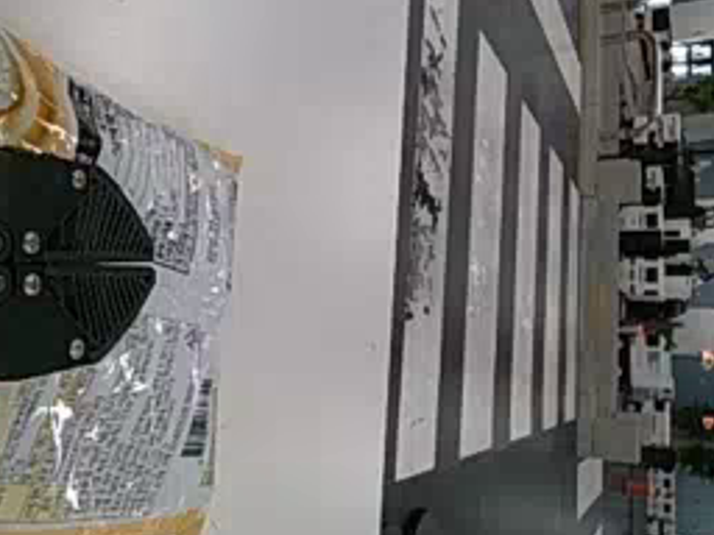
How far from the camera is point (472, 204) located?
10.245 ft

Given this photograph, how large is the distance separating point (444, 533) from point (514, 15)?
3.106 m

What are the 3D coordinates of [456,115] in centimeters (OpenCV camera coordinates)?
(47.5, -73.4, 292.5)

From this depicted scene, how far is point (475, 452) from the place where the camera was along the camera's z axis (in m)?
3.180

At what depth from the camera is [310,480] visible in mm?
424

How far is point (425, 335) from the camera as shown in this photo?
2.569m

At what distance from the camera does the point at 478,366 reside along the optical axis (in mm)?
3212

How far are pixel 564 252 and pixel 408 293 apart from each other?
3343mm

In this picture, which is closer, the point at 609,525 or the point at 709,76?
the point at 609,525

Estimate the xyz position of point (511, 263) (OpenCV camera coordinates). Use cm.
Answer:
(96.7, -2.7, 382.6)

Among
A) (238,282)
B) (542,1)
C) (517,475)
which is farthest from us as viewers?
(542,1)

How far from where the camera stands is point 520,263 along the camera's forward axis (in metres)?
3.968

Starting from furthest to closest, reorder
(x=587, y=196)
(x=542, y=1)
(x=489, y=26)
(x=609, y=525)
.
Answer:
(x=609, y=525)
(x=587, y=196)
(x=542, y=1)
(x=489, y=26)

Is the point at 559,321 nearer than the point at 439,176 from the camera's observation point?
No

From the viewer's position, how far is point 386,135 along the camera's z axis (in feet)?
1.747

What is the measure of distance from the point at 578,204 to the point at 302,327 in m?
6.108

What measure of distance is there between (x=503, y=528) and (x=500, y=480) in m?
0.302

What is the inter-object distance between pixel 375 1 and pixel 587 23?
6.605 metres

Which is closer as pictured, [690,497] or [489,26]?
[489,26]

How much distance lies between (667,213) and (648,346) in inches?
84.45

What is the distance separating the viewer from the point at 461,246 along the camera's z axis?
9.767 ft

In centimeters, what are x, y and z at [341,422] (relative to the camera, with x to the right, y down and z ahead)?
(-1.2, 11.8, 46.3)

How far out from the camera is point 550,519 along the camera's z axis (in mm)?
4840
